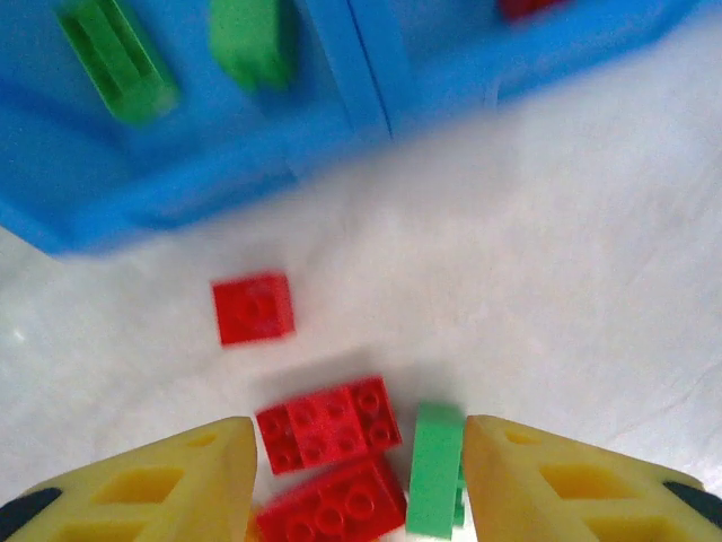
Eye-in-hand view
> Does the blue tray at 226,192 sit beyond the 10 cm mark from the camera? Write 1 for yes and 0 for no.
1
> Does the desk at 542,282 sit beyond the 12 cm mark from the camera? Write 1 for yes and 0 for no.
1
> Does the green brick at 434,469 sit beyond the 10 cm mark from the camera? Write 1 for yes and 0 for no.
1
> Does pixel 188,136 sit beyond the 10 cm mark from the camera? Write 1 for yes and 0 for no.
1
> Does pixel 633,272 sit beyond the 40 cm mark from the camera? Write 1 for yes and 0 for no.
0
